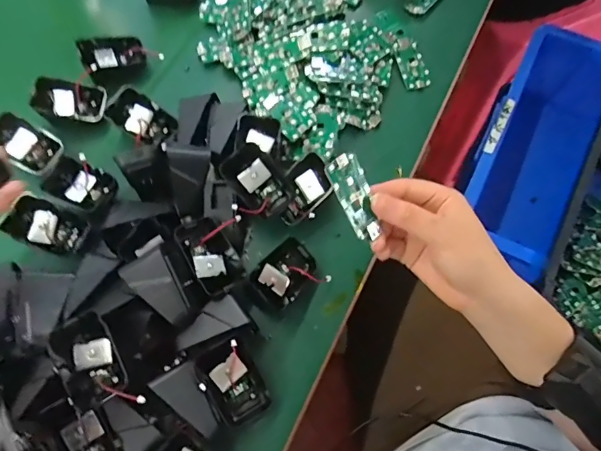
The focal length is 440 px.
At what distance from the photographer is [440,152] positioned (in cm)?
115.3

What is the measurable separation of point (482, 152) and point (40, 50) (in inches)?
25.64

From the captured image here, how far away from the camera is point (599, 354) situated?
0.34 m

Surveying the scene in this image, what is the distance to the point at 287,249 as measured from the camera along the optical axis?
0.42m

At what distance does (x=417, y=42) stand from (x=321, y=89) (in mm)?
141

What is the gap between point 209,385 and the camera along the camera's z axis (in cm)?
36.4

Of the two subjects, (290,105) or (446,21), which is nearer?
(290,105)

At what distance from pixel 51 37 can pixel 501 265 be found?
67.7cm

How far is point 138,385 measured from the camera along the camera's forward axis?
37.4 centimetres

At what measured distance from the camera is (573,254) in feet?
1.67

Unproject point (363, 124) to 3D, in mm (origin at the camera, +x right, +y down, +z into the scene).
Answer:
(69, -110, 483)

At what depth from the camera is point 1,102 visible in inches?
24.91

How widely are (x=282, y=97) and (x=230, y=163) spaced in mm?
117

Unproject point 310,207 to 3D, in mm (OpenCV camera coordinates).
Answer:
(9, -17, 412)

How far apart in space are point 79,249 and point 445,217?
0.33 metres

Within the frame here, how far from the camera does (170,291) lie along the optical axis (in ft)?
1.17

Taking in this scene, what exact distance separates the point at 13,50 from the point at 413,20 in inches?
21.64

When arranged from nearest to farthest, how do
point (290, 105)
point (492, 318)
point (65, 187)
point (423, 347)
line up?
point (492, 318) < point (65, 187) < point (290, 105) < point (423, 347)

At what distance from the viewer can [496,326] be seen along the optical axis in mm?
344

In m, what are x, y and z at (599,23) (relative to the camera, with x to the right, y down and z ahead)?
(0.657, -0.444, 0.976)

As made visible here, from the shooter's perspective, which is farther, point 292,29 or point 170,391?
point 292,29

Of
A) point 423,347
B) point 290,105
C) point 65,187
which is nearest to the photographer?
point 65,187

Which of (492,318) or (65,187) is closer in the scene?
(492,318)
